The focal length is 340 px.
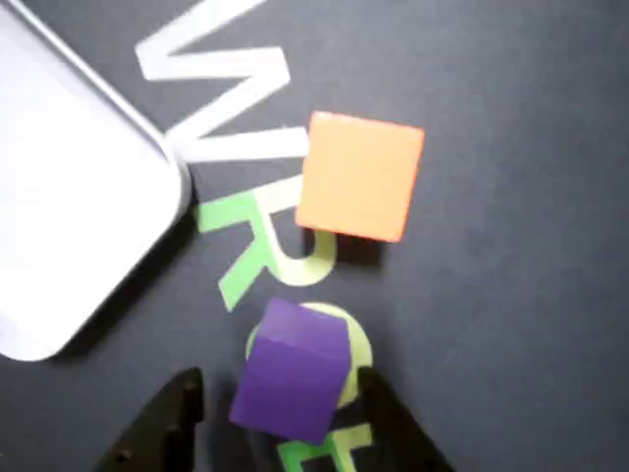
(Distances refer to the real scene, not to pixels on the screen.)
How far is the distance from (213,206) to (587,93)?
0.117 metres

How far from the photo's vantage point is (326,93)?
0.332ft

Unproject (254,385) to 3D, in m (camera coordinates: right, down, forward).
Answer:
(-0.015, 0.038, 0.091)

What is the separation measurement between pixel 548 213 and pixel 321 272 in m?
0.072

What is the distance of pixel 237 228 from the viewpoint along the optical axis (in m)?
0.110

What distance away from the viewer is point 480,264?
0.108 meters

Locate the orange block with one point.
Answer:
(360, 176)

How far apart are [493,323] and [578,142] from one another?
6.1 cm

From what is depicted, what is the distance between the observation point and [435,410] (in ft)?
0.388

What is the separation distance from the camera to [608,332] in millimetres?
111

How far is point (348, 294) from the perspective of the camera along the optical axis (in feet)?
0.366

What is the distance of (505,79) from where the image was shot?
0.098 metres

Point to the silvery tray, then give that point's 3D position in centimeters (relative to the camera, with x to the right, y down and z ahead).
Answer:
(58, 197), at (-8.4, -1.4, 11.2)

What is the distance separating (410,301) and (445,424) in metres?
0.047

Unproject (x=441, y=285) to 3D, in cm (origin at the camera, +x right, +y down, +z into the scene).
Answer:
(4.1, 1.4, 10.9)

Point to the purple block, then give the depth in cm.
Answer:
[291, 372], 9.0 cm

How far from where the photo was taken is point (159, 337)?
0.386 feet
